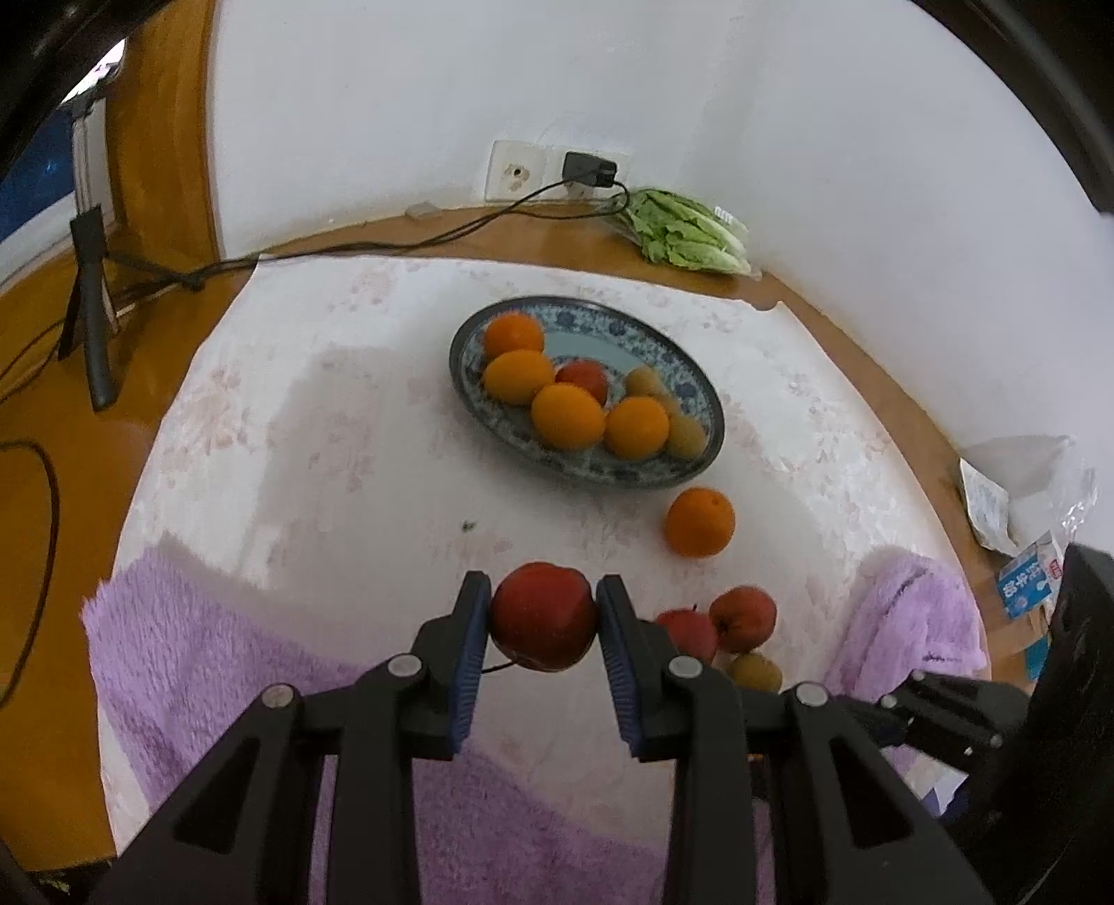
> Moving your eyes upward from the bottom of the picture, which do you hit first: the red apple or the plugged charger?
the red apple
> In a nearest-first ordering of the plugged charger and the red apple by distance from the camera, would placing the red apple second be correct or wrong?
wrong
